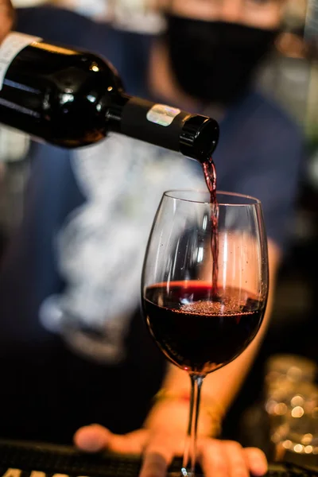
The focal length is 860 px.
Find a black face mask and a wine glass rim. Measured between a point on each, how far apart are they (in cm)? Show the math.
Black face mask: pixel (215, 56), depth ≈ 106.7 cm
Wine glass rim: pixel (218, 192), depth ≈ 64.9 cm
Offset across the image ≈ 19.2 cm
Depth offset = 106.7 − 64.9 = 41.8 cm
Straight-line distance = √(offset across the image² + depth offset²) = √(19.2² + 41.8²) = 46.0 cm
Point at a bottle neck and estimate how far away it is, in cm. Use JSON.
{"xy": [163, 126], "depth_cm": 62.0}
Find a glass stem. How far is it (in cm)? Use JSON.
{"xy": [192, 426], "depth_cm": 63.3}
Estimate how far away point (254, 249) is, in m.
0.622
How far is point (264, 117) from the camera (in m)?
1.143
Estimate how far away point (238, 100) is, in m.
1.122
